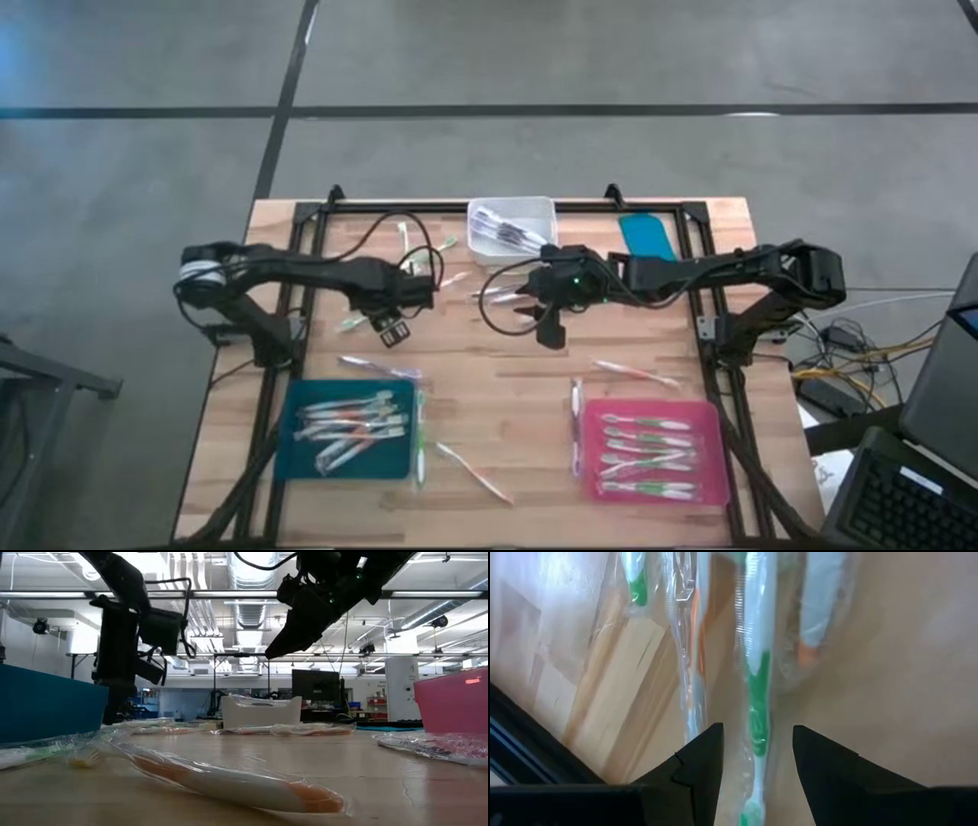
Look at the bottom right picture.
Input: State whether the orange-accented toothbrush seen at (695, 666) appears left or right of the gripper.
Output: left
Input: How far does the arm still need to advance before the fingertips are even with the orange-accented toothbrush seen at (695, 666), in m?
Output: 0.025 m
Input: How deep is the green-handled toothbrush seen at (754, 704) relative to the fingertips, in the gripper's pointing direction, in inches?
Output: 0.3 in
